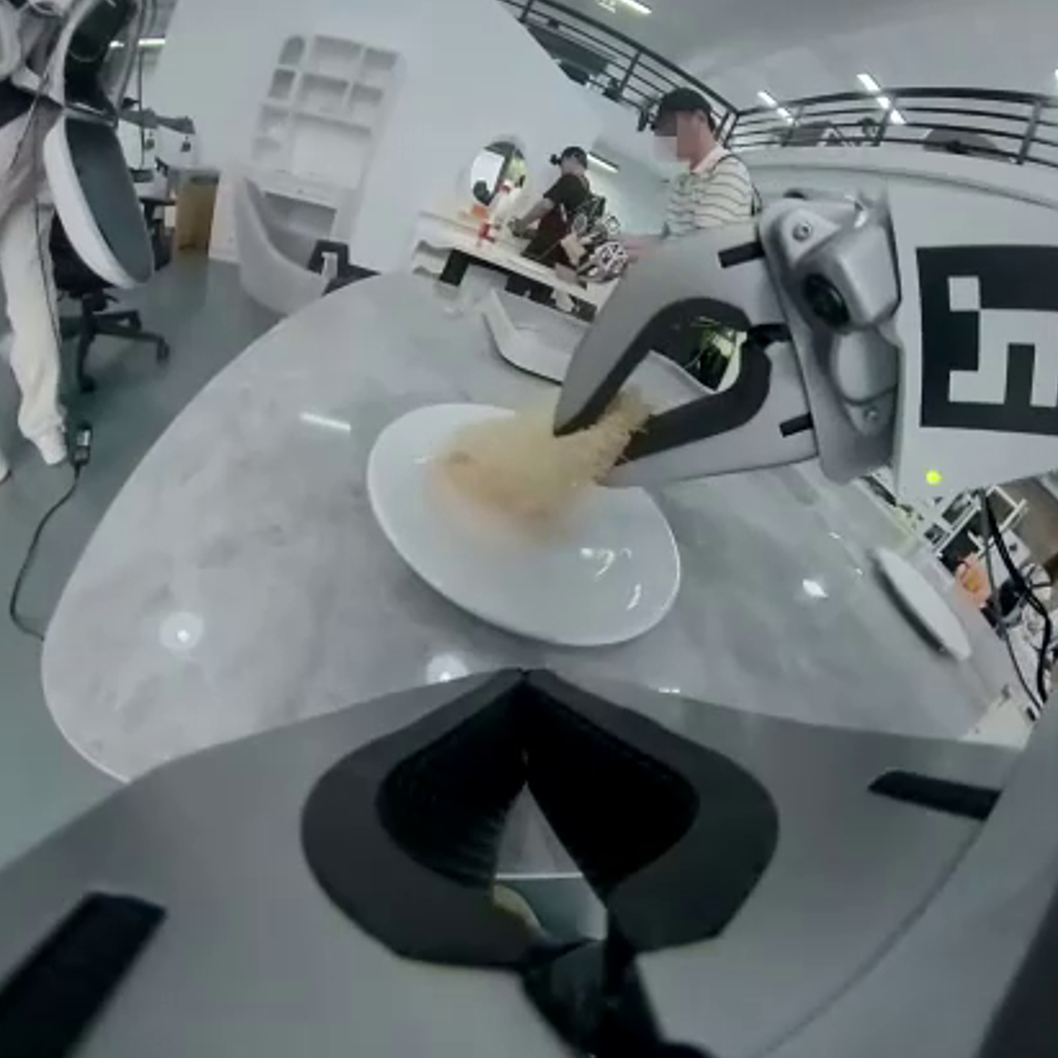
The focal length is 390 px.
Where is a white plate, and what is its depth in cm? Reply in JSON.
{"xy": [593, 585], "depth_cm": 16.0}
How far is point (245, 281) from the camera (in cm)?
76.9
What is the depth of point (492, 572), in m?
0.146
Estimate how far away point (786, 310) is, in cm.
11.2
